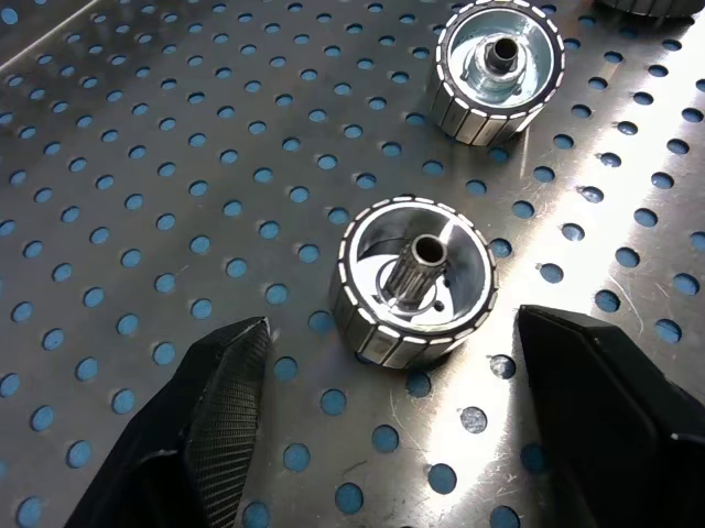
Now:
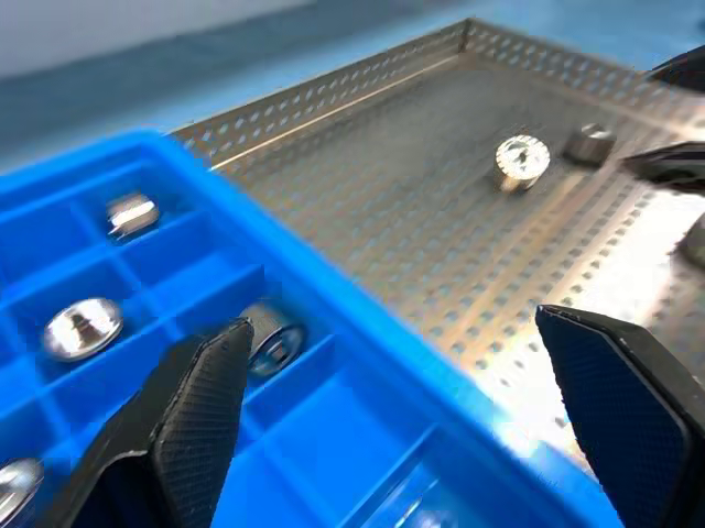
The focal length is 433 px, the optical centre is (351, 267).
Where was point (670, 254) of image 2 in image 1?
out of view
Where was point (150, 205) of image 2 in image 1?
out of view
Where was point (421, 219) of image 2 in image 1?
hidden
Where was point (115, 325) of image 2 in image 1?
out of view
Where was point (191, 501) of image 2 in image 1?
on the gripper
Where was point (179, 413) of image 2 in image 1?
on the gripper
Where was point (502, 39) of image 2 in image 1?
out of view
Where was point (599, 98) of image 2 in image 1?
out of view
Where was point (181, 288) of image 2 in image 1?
out of view
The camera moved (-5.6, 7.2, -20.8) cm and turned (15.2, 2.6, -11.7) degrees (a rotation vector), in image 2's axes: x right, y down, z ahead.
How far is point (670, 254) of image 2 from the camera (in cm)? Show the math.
Match in image 1: out of view, so can't triangulate
Depth by eye ≈ 31.8 cm
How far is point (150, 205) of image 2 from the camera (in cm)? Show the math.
Match in image 1: out of view, so can't triangulate
Depth by eye ≈ 27.2 cm
